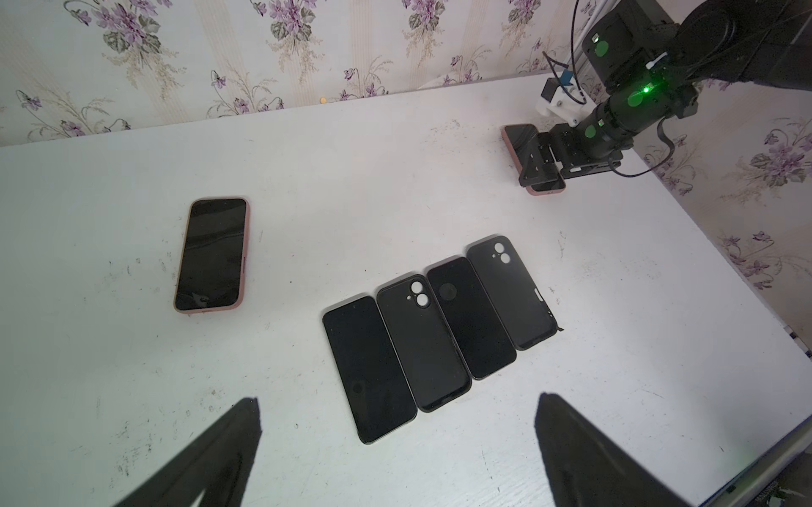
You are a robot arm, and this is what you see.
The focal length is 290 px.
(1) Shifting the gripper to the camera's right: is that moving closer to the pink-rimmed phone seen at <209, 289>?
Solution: no
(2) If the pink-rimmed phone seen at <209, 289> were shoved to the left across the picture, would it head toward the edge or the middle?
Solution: the edge
